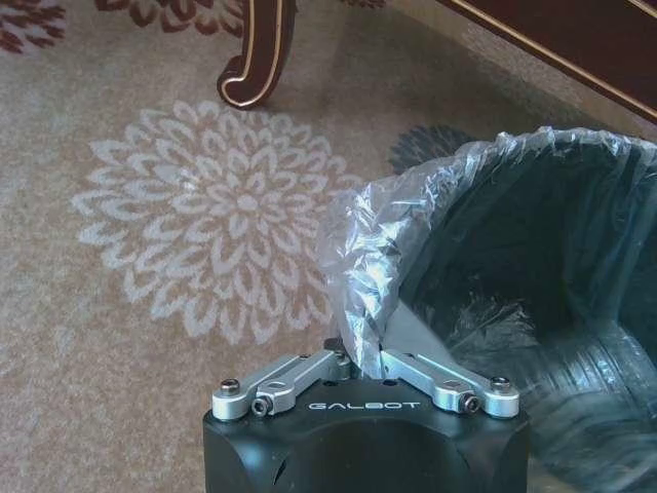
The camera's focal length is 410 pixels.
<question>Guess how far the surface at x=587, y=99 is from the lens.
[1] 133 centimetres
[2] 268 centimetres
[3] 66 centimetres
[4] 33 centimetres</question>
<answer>[1] 133 centimetres</answer>
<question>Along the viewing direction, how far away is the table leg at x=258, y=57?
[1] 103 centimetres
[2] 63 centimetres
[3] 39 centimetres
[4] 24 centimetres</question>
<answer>[2] 63 centimetres</answer>
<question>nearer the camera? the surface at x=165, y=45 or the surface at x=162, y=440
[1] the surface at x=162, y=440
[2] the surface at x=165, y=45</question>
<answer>[1] the surface at x=162, y=440</answer>
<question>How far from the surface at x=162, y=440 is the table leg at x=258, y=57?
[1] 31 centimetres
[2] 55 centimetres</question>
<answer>[2] 55 centimetres</answer>
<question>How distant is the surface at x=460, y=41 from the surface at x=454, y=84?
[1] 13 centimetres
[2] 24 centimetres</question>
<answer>[2] 24 centimetres</answer>
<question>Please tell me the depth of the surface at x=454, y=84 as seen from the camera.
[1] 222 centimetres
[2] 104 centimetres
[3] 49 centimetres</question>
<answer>[2] 104 centimetres</answer>
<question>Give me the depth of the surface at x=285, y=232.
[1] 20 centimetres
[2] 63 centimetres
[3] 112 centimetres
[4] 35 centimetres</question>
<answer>[2] 63 centimetres</answer>
